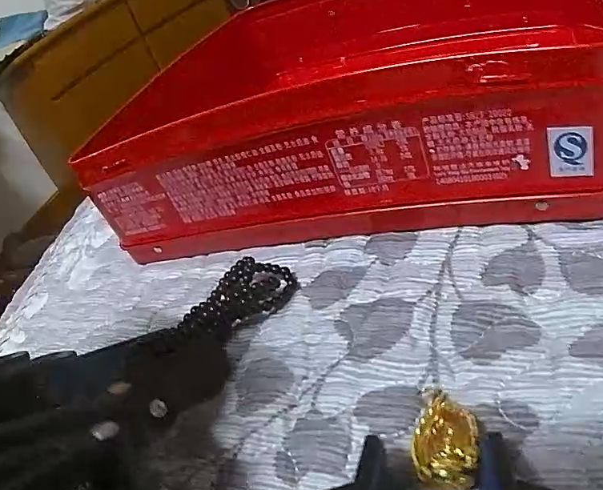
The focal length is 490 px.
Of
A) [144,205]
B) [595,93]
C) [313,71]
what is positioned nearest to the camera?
[595,93]

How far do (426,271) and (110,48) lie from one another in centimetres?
160.8

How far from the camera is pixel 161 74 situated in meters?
0.297

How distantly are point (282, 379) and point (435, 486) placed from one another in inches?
2.59

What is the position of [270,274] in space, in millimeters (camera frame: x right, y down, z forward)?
(-12, 11, 193)

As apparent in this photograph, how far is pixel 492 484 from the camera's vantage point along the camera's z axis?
0.085 meters

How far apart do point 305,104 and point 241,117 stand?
0.026 m

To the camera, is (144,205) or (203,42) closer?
(144,205)

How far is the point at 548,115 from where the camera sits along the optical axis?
0.452 feet

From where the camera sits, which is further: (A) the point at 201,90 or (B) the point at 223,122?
(A) the point at 201,90

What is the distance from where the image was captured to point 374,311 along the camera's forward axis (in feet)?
0.542

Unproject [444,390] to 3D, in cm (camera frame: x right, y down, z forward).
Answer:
(4.0, 4.1, 13.2)

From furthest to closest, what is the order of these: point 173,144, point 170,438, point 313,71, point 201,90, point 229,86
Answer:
point 313,71
point 229,86
point 201,90
point 173,144
point 170,438

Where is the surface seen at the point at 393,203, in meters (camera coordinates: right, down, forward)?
(0.034, -0.016, 0.183)

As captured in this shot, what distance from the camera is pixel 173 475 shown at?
0.150 metres

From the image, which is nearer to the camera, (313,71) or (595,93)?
(595,93)

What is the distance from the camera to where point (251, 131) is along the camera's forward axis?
7.09 inches

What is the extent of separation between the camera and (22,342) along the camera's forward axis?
26.7 cm

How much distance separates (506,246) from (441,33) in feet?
0.789

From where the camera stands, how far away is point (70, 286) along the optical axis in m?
0.285

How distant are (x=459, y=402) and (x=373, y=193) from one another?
0.281 ft

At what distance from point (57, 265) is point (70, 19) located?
139.4cm

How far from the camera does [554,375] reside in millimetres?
119
